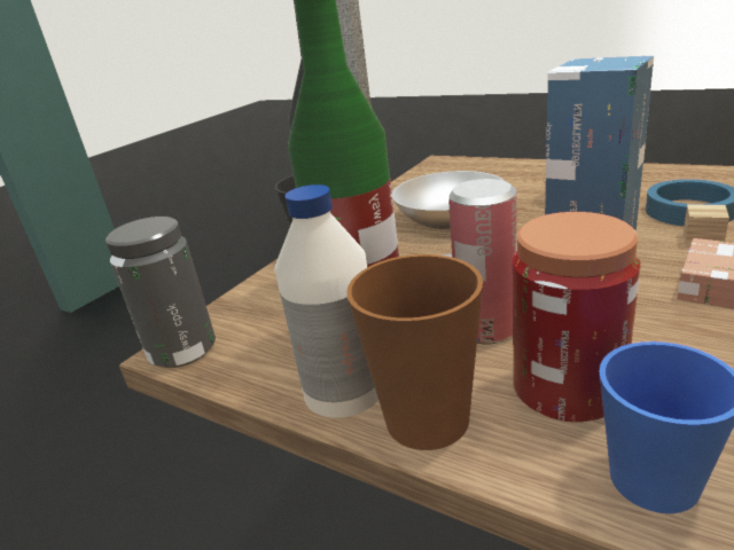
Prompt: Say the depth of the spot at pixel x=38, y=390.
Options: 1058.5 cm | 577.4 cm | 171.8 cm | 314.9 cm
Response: 171.8 cm

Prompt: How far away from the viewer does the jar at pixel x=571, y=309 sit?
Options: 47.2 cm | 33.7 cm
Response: 33.7 cm

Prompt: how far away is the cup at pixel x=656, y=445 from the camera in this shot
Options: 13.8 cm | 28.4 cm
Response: 28.4 cm

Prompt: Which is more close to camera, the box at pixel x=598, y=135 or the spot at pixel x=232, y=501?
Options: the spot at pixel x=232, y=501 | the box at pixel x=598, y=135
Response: the box at pixel x=598, y=135

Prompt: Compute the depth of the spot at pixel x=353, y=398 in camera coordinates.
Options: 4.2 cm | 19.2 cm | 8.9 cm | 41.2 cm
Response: 41.2 cm

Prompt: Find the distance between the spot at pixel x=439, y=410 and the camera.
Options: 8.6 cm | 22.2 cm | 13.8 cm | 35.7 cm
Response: 35.7 cm

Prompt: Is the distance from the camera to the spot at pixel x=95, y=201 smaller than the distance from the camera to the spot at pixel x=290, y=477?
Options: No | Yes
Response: No

